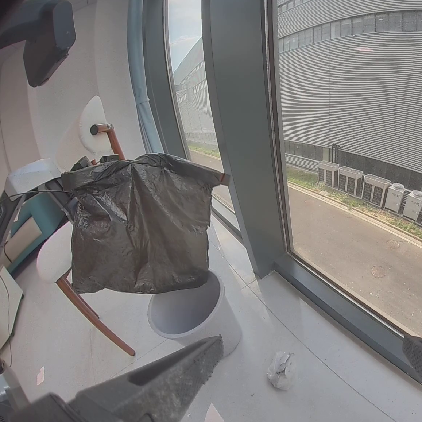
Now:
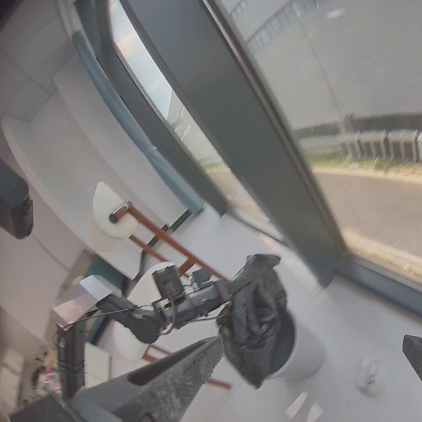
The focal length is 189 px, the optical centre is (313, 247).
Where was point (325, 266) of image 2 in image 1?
[266, 260]
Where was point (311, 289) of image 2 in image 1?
[245, 277]
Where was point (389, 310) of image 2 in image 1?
[314, 312]
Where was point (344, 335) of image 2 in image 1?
[265, 326]
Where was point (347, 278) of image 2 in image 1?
[283, 275]
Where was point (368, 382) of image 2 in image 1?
[277, 372]
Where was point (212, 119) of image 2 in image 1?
[222, 83]
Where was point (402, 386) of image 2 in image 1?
[311, 386]
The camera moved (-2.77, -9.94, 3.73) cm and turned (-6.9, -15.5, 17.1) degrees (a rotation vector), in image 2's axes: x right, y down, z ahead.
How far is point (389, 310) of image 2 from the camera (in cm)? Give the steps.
Same point in image 1: (314, 312)
Lens distortion: too large to triangulate
Depth by eye: about 60.4 cm
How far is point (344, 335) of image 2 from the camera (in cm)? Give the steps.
Same point in image 1: (265, 326)
Lens distortion: too large to triangulate
Depth by eye: about 61.7 cm
